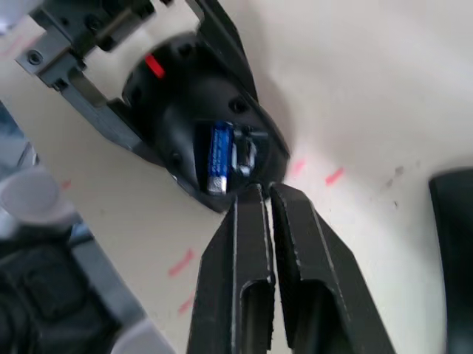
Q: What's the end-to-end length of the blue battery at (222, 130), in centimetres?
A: Best guess, 3.9cm.
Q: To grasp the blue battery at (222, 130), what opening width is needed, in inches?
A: 0.5in wide.
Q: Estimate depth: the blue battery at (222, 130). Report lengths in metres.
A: Approximately 0.154m.
